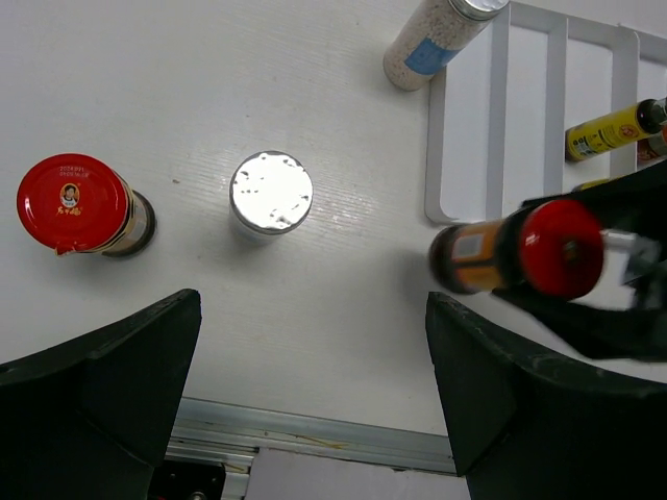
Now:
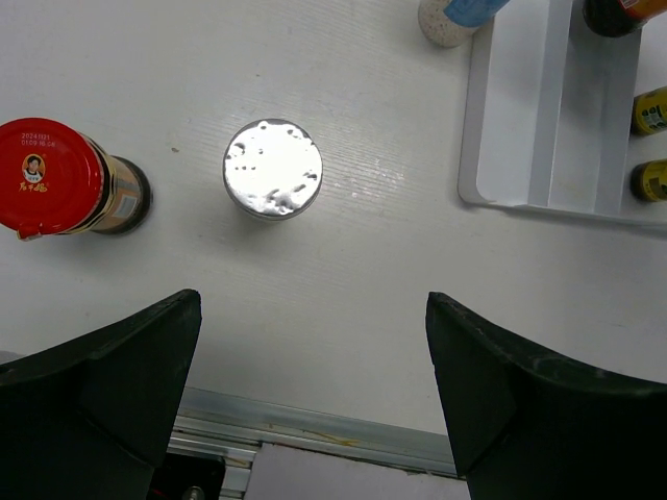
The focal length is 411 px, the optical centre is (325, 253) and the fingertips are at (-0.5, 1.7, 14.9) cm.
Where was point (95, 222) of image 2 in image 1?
[116, 241]
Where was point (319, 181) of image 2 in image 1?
[310, 201]
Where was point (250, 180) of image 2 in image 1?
[253, 201]
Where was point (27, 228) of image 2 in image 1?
[64, 245]
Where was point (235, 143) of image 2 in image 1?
[240, 171]
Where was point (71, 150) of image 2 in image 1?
[102, 180]
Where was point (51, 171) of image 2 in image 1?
[84, 197]
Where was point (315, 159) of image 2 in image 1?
[306, 183]
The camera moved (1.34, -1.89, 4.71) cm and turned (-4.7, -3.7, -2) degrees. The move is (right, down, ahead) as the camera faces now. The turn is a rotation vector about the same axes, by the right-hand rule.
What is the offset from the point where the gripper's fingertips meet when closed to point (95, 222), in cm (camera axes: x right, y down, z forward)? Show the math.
Match in image 1: (116, 241)
Lens distortion: small
Without the rotation = (116, 241) rotated by (4.7, 3.7, 2) degrees = (148, 201)
Shift in x = 148 − 95 = 53 px
Pixels from centre = 148 − 325 = -177 px
Depth = (focal length × move right − pixels from centre × move ahead) / shift = (411 × 1.34 − (-177) × 4.71) / 53 = (550.74 − (-833.67)) / 53 = 1384.41 / 53 = 26.1 cm
Right of the camera ≈ -14.8 cm
Down from the camera ≈ -2.0 cm
From the fingertips = (right, down, depth) − fingertips = (-14.8, -2.0, 26.1) − (-0.5, 1.7, 14.9) = (-14.3, -3.7, 11.2) cm
Between the fingers? no
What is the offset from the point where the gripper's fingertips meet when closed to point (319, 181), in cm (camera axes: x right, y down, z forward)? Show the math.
Match in image 1: (310, 201)
Lens distortion: small
Without the rotation = (310, 201) rotated by (4.7, 3.7, 2) degrees = (339, 166)
Shift in x = 339 − 319 = 20 px
Pixels from centre = 339 − 325 = 14 px
Depth = (focal length × move right − pixels from centre × move ahead) / shift = (411 × 1.34 − 14 × 4.71) / 20 = (550.74 − 65.94) / 20 = 484.8 / 20 = 24.2 cm
Right of the camera = (x − centre x) × depth / focal length = (319 − 325) × 24.2 / 411 = -0.4 cm
Down from the camera = (y − centre y) × depth / focal length = (181 − 253) × 24.2 / 411 = -4.2 cm
From the fingertips = (right, down, depth) − fingertips = (-0.4, -4.2, 24.2) − (-0.5, 1.7, 14.9) = (0.1, -5.9, 9.3) cm
Between the fingers? no
